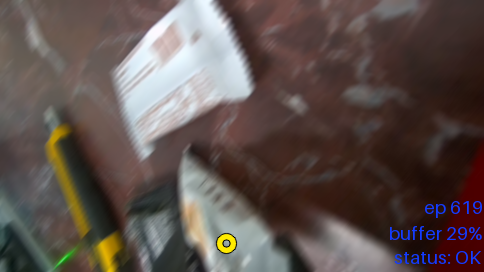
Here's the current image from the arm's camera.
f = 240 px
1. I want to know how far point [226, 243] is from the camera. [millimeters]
Somewhere near 86 mm.
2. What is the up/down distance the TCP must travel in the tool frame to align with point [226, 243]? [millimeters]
A correction of 9 mm up.
